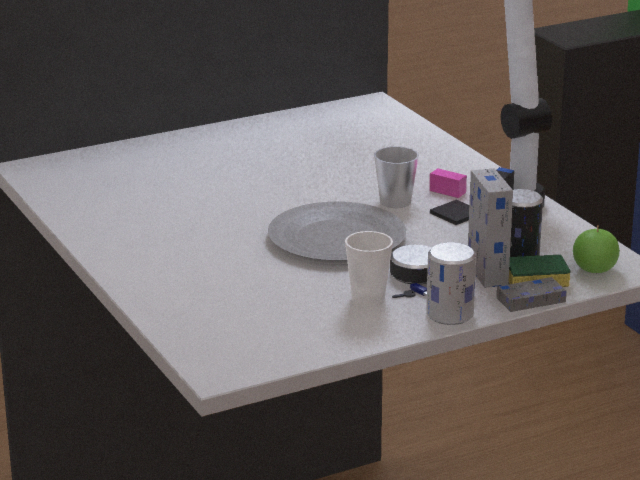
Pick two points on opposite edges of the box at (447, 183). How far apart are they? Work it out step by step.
True span ≈ 4.3 cm
Edge pixels: (445, 194), (450, 171)
Span in the image = √((450 − 445)² + (194 − 171)²) = 24 px
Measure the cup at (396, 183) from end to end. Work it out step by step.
True span ≈ 11.3 cm
Edge pixels: (396, 146), (396, 207)
Span in the image = 207 − 146 = 61 px
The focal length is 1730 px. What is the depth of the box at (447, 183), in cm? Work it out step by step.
Distance from the camera = focal length × true span ÷ span in the image = 1730 × 4.3 ÷ 24 = 310.0 cm
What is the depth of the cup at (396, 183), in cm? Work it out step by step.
Distance from the camera = focal length × true span ÷ span in the image = 1730 × 11.3 ÷ 61 = 320.5 cm
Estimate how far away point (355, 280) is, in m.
2.719
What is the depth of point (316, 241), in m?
2.941
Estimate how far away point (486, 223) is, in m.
2.745
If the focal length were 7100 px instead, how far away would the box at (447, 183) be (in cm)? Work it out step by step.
Distance from the camera = focal length × true span ÷ span in the image = 7100 × 4.3 ÷ 24 = 1272.1 cm
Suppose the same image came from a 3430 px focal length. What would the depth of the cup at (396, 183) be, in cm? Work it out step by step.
Distance from the camera = focal length × true span ÷ span in the image = 3430 × 11.3 ÷ 61 = 635.4 cm
